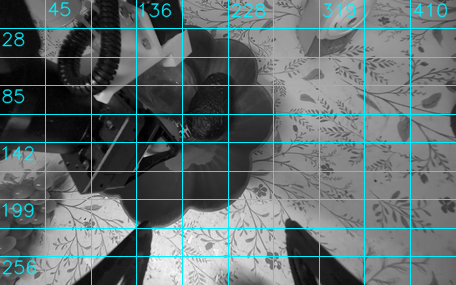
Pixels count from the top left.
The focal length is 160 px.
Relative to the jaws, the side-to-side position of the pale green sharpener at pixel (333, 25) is 14.0 cm to the right.
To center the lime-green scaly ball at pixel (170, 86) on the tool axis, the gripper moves 5.9 cm to the left and 5.3 cm up.
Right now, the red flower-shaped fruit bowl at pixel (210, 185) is 10.8 cm from the gripper tips.
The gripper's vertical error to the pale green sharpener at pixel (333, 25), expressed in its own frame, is 11.6 cm up.
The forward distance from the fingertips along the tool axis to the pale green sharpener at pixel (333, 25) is 16.6 cm.
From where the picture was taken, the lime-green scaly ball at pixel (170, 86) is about 19.8 cm away.
